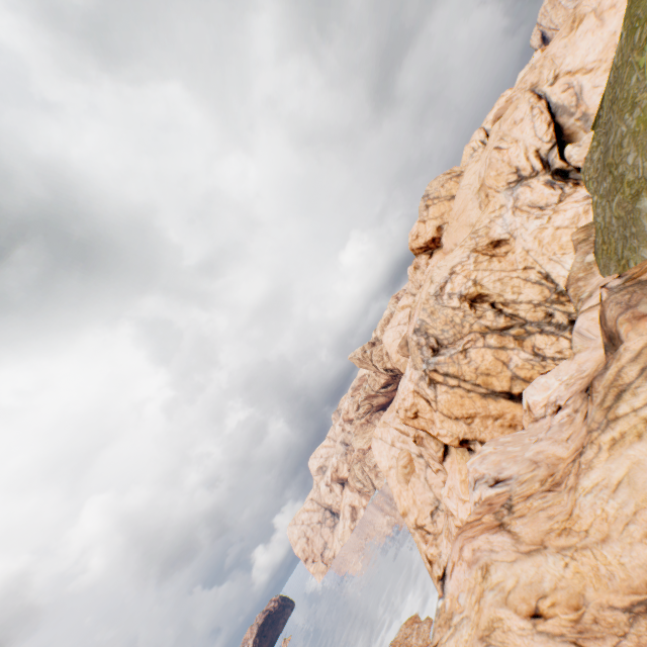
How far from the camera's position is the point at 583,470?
39.3 feet

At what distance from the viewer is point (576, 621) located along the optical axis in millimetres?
8719

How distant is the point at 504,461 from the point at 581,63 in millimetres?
32646

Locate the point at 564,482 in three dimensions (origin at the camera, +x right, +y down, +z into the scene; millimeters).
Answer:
(9561, 6314, 12828)

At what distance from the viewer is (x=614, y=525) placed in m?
9.86

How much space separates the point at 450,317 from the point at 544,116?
19.6 m

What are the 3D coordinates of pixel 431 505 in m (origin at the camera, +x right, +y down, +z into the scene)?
(17.59, 29.81, 52.84)

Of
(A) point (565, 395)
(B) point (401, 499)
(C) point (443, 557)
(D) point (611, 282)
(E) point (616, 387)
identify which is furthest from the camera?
(B) point (401, 499)

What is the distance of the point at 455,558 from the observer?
13.8 meters

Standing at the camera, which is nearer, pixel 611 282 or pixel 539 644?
pixel 539 644

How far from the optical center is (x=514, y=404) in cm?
2925

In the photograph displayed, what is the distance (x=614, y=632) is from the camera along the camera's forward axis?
26.2 ft

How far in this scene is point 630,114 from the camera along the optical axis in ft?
58.2

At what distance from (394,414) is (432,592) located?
1042 inches

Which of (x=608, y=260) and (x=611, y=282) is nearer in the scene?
(x=611, y=282)

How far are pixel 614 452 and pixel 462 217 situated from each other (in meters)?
35.2

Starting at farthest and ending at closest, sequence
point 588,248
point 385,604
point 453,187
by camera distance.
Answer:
1. point 385,604
2. point 453,187
3. point 588,248

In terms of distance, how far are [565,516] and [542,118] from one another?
32728 millimetres

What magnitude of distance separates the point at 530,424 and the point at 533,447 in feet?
15.1

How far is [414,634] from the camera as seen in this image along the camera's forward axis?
4516 cm

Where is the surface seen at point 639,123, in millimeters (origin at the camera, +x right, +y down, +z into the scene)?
(16586, -10483, 16984)

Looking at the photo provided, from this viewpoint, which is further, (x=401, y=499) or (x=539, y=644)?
(x=401, y=499)

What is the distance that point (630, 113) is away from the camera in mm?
17750
